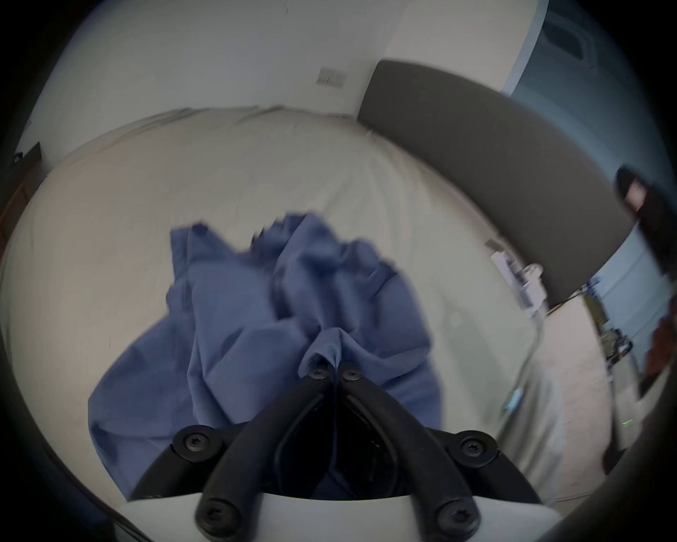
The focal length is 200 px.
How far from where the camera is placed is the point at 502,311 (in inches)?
12.92

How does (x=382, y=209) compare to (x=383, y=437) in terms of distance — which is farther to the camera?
(x=382, y=209)

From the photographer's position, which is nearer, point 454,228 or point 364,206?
point 364,206

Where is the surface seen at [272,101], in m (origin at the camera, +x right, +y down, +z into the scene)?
(-0.380, -0.977, 0.831)

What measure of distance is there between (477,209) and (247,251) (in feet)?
2.606

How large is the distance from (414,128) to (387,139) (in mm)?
194

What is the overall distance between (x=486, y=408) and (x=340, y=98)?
1.527m

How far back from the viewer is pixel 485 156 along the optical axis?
0.540m

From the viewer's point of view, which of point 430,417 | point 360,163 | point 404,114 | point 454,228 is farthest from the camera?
point 404,114

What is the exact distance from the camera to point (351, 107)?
3.422ft

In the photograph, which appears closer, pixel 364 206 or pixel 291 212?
pixel 291 212

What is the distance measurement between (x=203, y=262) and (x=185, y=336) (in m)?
0.082

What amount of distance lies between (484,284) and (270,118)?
959 mm

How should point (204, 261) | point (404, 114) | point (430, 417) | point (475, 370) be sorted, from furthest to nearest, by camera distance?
point (404, 114), point (475, 370), point (204, 261), point (430, 417)

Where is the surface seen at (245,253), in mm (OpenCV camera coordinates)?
(-112, -23, 226)

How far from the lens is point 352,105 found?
103.0 centimetres

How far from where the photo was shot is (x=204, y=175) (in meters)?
0.312

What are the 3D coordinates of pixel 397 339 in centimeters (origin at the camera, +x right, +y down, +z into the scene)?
(5.0, 5.7, 15.9)

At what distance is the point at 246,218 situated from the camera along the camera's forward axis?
0.272m

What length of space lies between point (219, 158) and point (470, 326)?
0.607 m

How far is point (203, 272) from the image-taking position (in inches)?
6.55

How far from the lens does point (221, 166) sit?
13.54 inches

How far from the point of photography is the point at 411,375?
0.139 m
